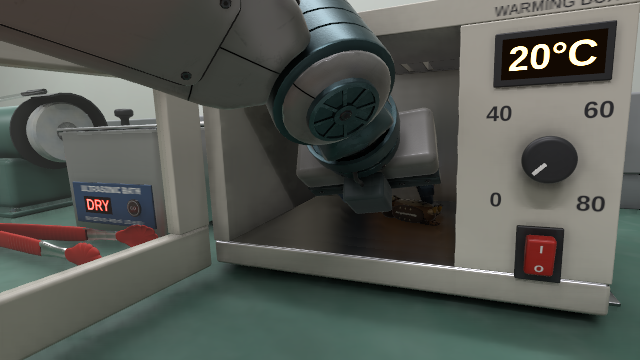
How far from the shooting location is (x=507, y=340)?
212 millimetres

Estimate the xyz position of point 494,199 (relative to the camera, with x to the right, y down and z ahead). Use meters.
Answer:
(0.115, 0.013, 0.231)

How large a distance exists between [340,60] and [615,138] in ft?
0.55

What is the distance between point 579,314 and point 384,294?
0.13m

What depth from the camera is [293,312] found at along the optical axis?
253mm

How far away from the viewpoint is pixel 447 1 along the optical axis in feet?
0.73

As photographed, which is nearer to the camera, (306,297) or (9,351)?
(9,351)

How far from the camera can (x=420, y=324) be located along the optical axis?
232 millimetres

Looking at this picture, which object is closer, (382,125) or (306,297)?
(382,125)

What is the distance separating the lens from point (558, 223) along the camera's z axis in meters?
0.22

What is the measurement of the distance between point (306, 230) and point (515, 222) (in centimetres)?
18.5

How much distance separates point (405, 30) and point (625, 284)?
26.2 cm

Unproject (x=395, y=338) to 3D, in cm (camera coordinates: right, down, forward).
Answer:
(4.7, 9.9, 21.8)

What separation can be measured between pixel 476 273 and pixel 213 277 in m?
0.22

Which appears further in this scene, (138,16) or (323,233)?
(323,233)

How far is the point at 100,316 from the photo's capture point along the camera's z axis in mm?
226

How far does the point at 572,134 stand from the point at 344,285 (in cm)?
19.3

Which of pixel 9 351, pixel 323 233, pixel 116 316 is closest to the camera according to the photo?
pixel 9 351

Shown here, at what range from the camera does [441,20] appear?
0.741 feet

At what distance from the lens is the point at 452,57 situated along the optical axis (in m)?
0.34

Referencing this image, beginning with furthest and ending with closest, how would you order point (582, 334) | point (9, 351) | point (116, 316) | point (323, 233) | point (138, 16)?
point (323, 233) > point (116, 316) > point (582, 334) > point (9, 351) > point (138, 16)

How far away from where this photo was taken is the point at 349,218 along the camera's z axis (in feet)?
1.26

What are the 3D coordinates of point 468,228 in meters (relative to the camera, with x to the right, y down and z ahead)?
(0.102, 0.033, 0.240)
